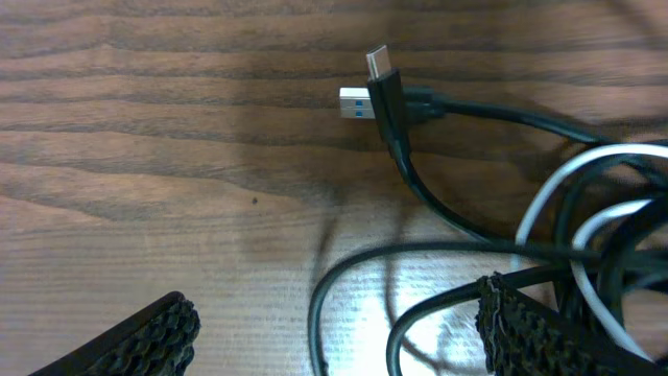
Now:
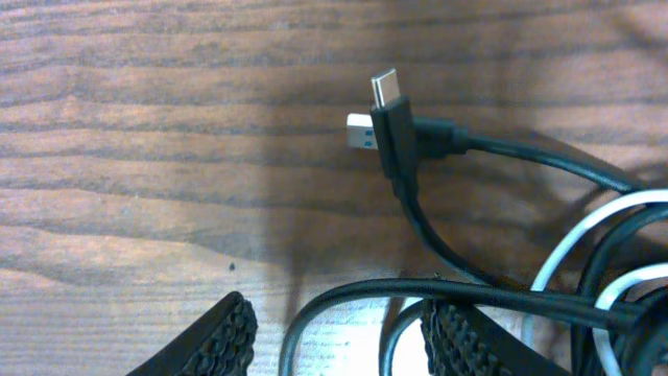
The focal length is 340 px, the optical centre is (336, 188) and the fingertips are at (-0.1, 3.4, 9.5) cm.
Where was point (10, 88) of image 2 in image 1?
[48, 37]
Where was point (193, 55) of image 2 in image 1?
[219, 5]
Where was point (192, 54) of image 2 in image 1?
[218, 4]
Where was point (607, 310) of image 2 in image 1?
[581, 250]
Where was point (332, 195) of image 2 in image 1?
[346, 133]
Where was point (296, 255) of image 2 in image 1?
[314, 188]
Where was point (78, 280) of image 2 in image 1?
[115, 215]
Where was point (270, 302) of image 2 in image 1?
[291, 232]
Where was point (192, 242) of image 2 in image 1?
[218, 179]
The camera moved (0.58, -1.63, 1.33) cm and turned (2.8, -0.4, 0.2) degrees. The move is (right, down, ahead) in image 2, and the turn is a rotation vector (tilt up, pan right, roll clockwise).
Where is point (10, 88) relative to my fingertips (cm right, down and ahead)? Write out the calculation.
Match in image 1: (48, 37)
Lens distortion: small
With the camera's turn undone = (48, 37) rotated by (-2.8, 0.4, -0.2) degrees = (57, 58)
Shift in x = 57 - 10 = 47 px
Pixels from centre = 57 - 336 = -279 px
Depth = (focal length * move right - pixels from centre * move ahead) / shift = (340 * 0.58 - (-279) * 1.33) / 47 = (197.2 - (-371.07)) / 47 = 568.27 / 47 = 12.1 cm
Right of the camera = (x - centre x) * depth / focal length = (10 - 336) * 12.1 / 340 = -11.6 cm
Down from the camera = (y - centre y) * depth / focal length = (88 - 188) * 12.1 / 340 = -3.6 cm
Offset = (right, down, depth) - fingertips = (-11.6, -3.6, 12.1) - (-0.1, 3.4, 9.5) = (-11.5, -7.0, 2.6) cm
Between the fingers? no
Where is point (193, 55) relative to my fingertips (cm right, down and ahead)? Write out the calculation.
Match in image 1: (219, 5)
Lens distortion: small
With the camera's turn undone = (219, 5) rotated by (-2.8, 0.4, -0.2) degrees = (224, 27)
Shift in x = 224 - 193 = 31 px
Pixels from centre = 224 - 336 = -112 px
Depth = (focal length * move right - pixels from centre * move ahead) / shift = (340 * 0.58 - (-112) * 1.33) / 31 = (197.2 - (-148.96)) / 31 = 346.16 / 31 = 11.2 cm
Right of the camera = (x - centre x) * depth / focal length = (193 - 336) * 11.2 / 340 = -4.7 cm
Down from the camera = (y - centre y) * depth / focal length = (55 - 188) * 11.2 / 340 = -4.4 cm
Offset = (right, down, depth) - fingertips = (-4.7, -4.4, 11.2) - (-0.1, 3.4, 9.5) = (-4.6, -7.8, 1.7) cm
Between the fingers? no
